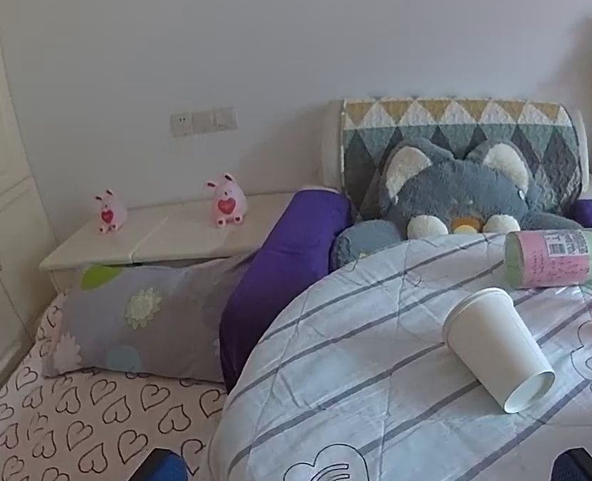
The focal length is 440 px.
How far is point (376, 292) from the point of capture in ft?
1.65

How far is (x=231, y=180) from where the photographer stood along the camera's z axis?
1.38 meters

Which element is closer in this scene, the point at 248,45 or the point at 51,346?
the point at 51,346

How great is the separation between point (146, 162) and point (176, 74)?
1.200 ft

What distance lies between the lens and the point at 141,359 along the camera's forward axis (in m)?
1.09

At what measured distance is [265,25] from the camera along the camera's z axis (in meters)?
1.32

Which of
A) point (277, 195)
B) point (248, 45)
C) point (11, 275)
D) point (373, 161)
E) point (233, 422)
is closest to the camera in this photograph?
point (233, 422)

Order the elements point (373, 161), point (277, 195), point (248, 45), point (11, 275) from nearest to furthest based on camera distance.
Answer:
1. point (373, 161)
2. point (248, 45)
3. point (277, 195)
4. point (11, 275)

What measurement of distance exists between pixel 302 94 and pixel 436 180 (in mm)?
579

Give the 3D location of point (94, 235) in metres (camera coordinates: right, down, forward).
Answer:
(-0.789, -0.050, 1.607)

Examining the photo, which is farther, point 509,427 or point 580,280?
point 580,280

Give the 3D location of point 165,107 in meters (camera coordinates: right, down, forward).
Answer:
(-0.485, -0.497, 1.529)

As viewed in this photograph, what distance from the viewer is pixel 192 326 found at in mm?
1065

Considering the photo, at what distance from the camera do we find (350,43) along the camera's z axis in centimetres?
127.6

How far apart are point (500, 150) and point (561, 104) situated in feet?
1.18

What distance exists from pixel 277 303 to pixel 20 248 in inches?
60.92

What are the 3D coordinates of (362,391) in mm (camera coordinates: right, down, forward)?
(57, 132, 368)

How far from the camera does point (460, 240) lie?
1.921 feet

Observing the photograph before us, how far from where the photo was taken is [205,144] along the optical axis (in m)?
1.55

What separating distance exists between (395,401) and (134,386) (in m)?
0.91

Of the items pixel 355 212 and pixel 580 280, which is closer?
pixel 580 280

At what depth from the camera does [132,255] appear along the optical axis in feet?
4.47

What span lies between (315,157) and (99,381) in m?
0.96
